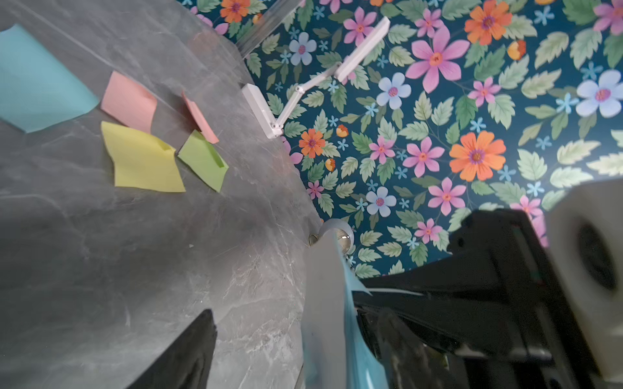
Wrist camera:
To be in line with the blue page near [44, 96], the fingertips should slide 228 mm left.
For the jaws to point directly at the blue page near [44, 96], the camera frame direction is up.
For the fingertips to be even with the blue page near [44, 96], the arm must advance 147 mm.
